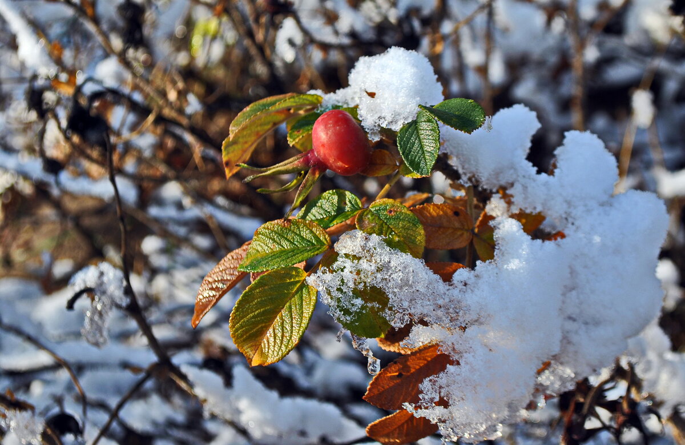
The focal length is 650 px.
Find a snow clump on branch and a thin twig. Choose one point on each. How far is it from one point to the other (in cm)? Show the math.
Snow clump on branch: pixel (519, 281), depth: about 23.1 cm
Thin twig: pixel (126, 270), depth: about 31.9 cm
Difference across the image: about 16.9 cm
Depth difference = 31.9 - 23.1 = 8.8 cm
Straight-line distance = sqrt(difference across the image^2 + depth difference^2) = sqrt(16.9^2 + 8.8^2) = 19.1 cm
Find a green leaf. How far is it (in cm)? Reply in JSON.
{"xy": [260, 125], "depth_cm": 24.4}
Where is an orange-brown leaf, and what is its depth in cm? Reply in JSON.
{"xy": [405, 377], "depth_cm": 22.2}
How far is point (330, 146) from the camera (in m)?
0.211
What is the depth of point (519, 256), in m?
0.233
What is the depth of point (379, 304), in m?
0.211
